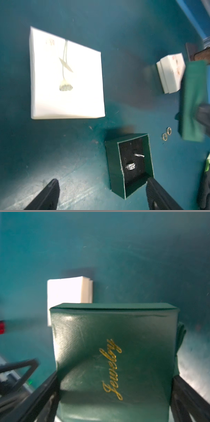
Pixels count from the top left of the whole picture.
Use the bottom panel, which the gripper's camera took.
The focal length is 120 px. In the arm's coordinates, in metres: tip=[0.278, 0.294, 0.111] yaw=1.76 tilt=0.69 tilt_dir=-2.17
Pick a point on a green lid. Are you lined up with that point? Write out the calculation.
Green lid: at (113, 357)
Spot straight below the gripper: (117, 381)
Error right in the picture ≈ 0.007 m, ignoring height (the point only appears left of the landing spot because of the viewpoint)
Error up in the picture ≈ 0.024 m
Picture right, in the arm's axes = (cos(yaw), sin(yaw)) = (cos(1.76), sin(1.76)) = (-0.188, 0.982)
Picture up, in the arm's axes = (-sin(yaw), cos(yaw)) = (-0.982, -0.188)
Move = error right × picture right + error up × picture up = 0.007 × (-0.188, 0.982) + 0.024 × (-0.982, -0.188) = (-0.025, 0.002) m
New position = tip + move = (0.278, 0.294) + (-0.025, 0.002) = (0.253, 0.296) m
Distance to move = √((-0.025)² + 0.002²) = 0.025 m
Lined up (within 0.02 m)? 0.025 ≥ 0.02, so no
